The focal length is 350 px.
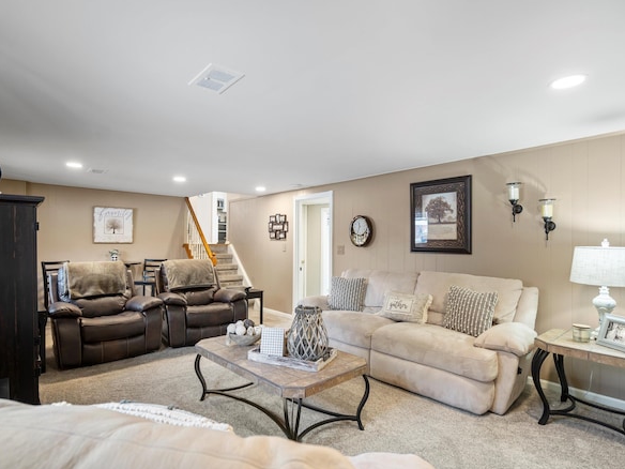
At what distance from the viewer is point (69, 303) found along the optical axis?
3.72 m

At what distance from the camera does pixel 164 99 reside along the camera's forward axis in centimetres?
230

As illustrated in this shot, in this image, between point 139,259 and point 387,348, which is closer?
point 387,348

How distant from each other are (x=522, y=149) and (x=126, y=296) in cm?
472

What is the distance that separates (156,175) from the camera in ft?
16.2

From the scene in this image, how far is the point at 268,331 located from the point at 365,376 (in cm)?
77

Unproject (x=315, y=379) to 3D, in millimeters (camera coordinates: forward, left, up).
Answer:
(2089, -14, -878)

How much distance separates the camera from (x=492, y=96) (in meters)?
2.27

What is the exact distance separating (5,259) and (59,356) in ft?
6.99

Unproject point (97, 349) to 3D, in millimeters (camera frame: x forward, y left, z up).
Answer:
(3622, 2273, -1220)

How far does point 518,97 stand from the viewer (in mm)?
2284

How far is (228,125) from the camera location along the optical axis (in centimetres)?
283

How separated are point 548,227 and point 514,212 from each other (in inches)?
12.8

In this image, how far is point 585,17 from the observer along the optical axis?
1.49m

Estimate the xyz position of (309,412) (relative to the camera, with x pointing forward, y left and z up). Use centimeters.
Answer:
(265, 2, -137)

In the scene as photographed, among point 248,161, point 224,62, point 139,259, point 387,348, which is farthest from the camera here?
point 139,259

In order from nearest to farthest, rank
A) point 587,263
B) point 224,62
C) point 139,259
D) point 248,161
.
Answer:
point 224,62, point 587,263, point 248,161, point 139,259

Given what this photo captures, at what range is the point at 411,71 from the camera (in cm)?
194

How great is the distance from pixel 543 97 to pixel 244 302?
3942 mm

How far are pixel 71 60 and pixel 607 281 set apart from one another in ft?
12.0

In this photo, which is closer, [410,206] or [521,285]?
[521,285]

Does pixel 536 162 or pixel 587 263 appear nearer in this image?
pixel 587 263

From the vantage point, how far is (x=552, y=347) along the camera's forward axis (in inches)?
98.4
